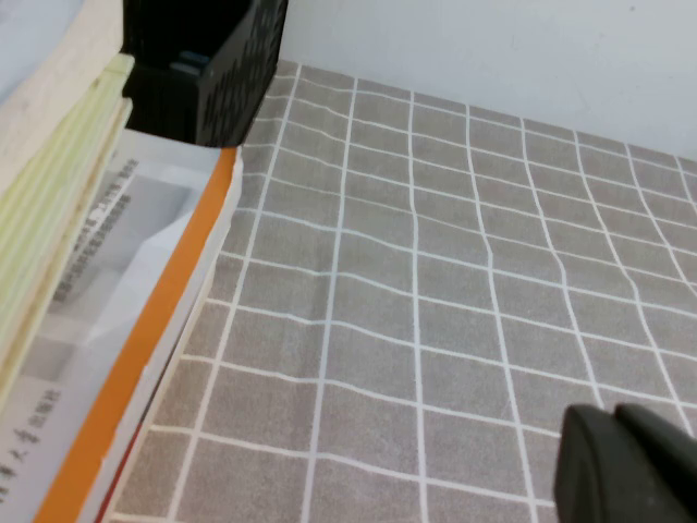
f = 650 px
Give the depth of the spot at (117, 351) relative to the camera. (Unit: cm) approximately 17.5 centimeters
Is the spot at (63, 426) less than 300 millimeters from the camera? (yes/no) yes
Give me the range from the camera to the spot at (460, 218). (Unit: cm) approximately 45.1 centimeters
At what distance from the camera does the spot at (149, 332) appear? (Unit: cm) approximately 18.2 centimeters
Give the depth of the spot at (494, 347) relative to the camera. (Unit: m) approximately 0.357 meters
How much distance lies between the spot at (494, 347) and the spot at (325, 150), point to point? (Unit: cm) approximately 19.9 centimeters
